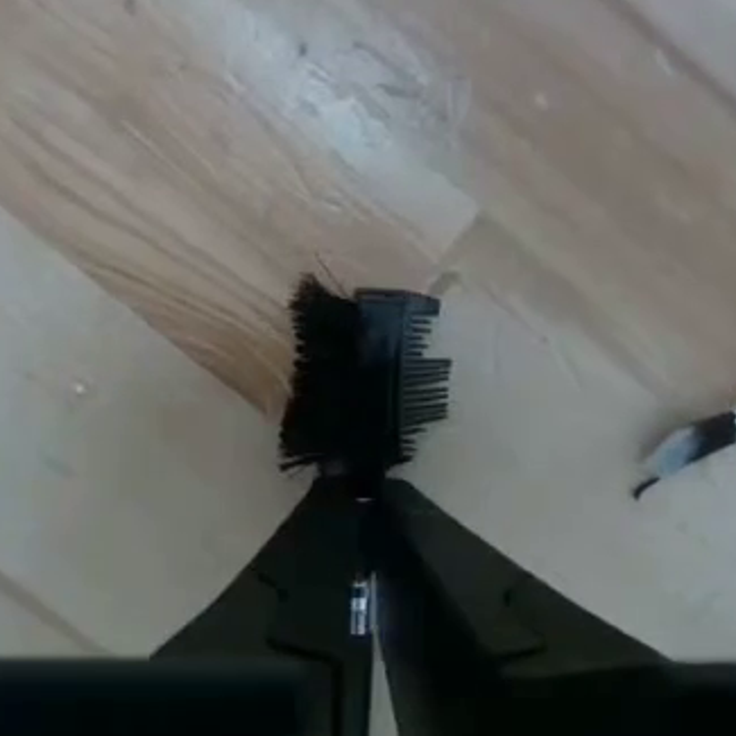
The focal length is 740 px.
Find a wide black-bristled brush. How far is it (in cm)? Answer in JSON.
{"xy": [368, 390], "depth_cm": 10.0}
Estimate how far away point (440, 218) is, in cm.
10.1
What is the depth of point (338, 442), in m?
0.101
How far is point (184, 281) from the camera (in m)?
0.101
